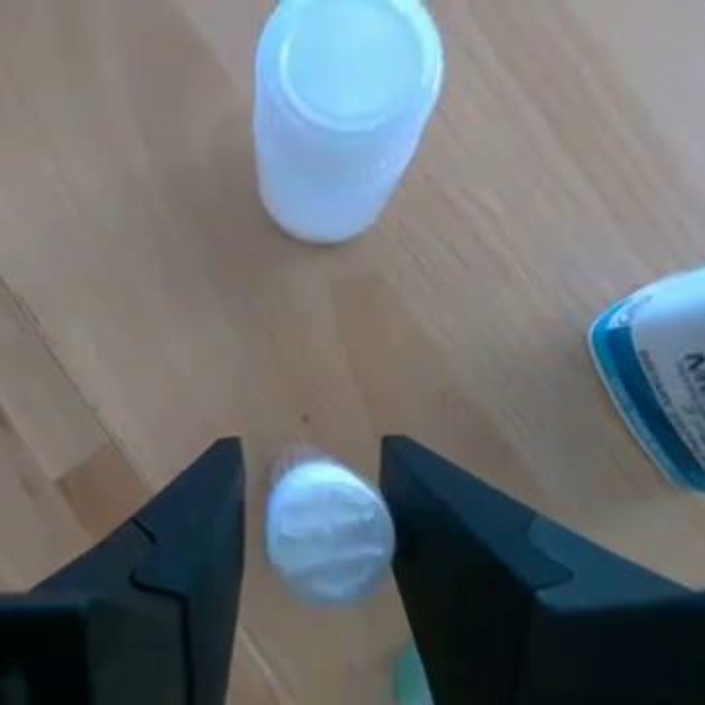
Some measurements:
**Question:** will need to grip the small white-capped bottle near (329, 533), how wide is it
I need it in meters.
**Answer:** 0.017 meters

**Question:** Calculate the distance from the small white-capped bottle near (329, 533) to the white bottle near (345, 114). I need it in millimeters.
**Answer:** 67 millimeters

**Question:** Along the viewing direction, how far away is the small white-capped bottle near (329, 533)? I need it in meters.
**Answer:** 0.086 meters

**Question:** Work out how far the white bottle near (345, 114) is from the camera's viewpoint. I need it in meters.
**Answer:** 0.105 meters

